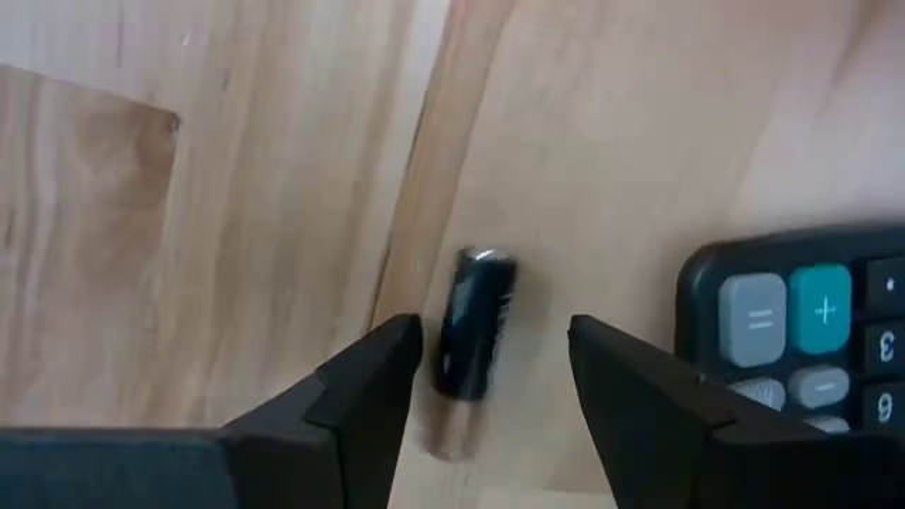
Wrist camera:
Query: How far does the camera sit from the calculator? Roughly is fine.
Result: It's roughly 11 cm from the lens.
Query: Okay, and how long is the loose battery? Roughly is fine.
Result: Maybe 4 cm.
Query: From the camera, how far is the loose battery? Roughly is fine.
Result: The camera is 10 cm from the loose battery.
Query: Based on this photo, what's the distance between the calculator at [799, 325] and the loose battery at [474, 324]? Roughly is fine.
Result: I get 8 cm.
